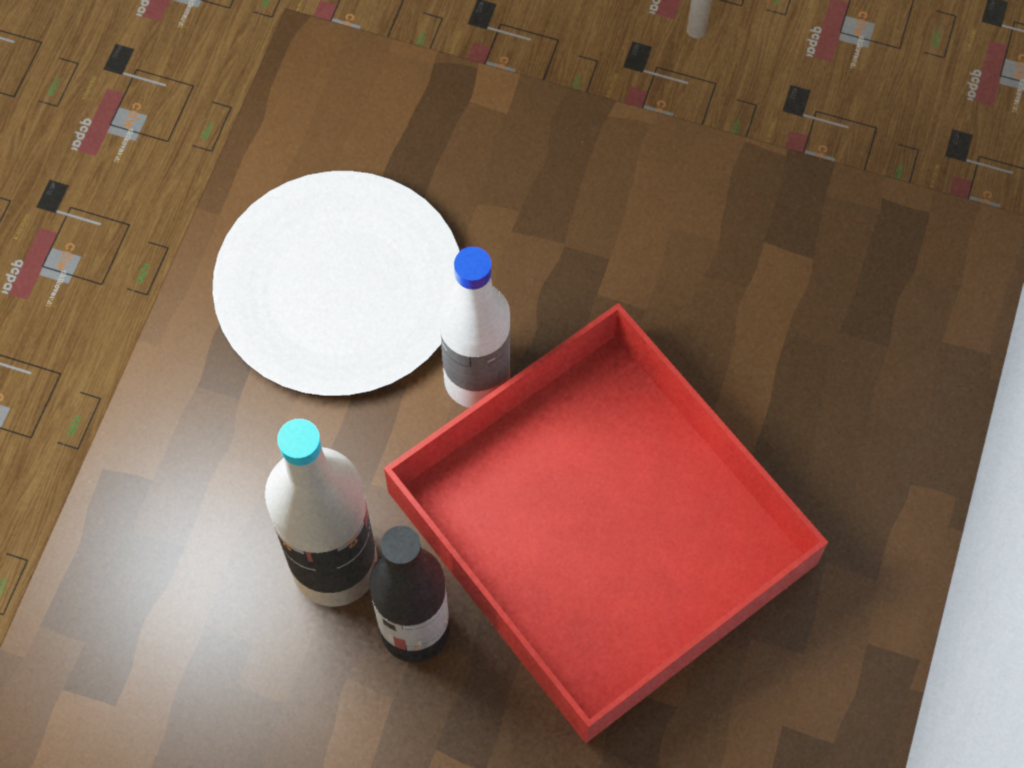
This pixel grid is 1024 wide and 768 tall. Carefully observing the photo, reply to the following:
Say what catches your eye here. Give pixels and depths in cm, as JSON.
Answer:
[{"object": "plate", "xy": [335, 282], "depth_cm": 172.5}]

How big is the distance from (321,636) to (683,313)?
0.45 meters

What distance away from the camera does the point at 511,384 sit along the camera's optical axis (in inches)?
63.86

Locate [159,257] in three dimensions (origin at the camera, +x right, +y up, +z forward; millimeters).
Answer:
(-475, 171, 2495)

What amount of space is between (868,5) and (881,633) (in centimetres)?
131.7

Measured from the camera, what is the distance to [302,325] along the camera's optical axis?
5.601 ft

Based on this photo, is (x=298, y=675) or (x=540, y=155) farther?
(x=540, y=155)

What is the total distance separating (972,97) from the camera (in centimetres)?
259.5

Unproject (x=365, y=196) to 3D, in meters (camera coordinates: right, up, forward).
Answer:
(-0.138, 0.177, 1.747)

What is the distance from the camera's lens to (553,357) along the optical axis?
1.64 m

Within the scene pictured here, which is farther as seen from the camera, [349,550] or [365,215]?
[365,215]

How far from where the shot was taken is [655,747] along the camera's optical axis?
5.109 feet

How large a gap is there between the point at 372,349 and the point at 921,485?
1.674ft

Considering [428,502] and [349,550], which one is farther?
[428,502]

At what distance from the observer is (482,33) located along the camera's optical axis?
2.64 meters

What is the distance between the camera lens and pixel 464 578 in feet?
5.18

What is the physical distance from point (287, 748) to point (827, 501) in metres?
0.52

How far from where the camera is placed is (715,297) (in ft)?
5.65
